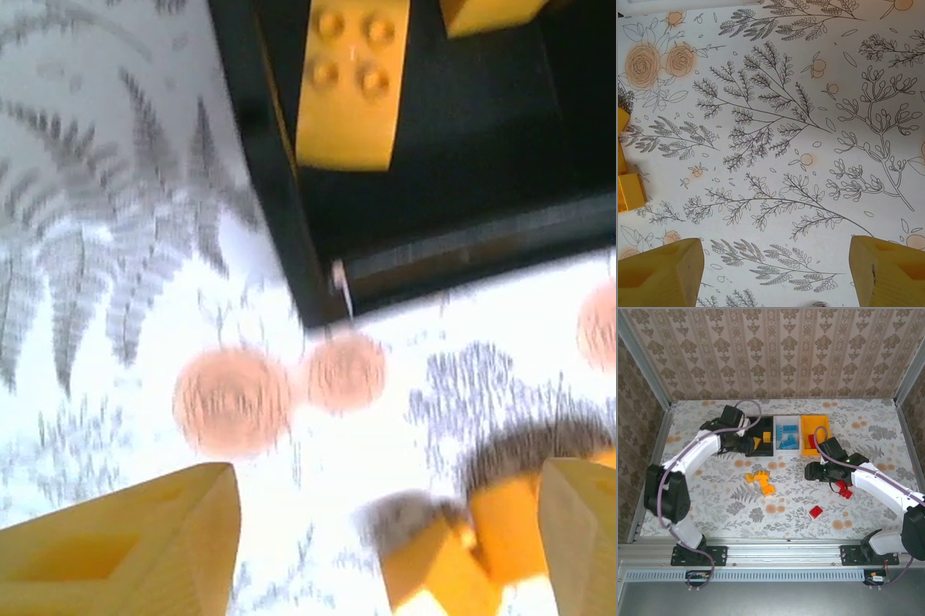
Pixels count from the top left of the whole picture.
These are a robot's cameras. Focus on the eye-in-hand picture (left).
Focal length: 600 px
**State the lateral offset of the black bin located at <269, 208> with respect to the gripper tips. [inches]**
Relative to the jaws, the side-to-side position of the black bin located at <269, 208> is 1.1 inches to the left.

**Homework: given the wrist camera view, must the robot's hand move up or down to point directly at the black bin located at <269, 208>?**
Seen from the hand camera, aiming at the black bin located at <269, 208> calls for a shift up.

**Along the gripper's pointing direction, how far is the fingertip plane from the black bin located at <269, 208>? [inches]**
The approach-axis offset between the TCP and the black bin located at <269, 208> is 2.3 inches.

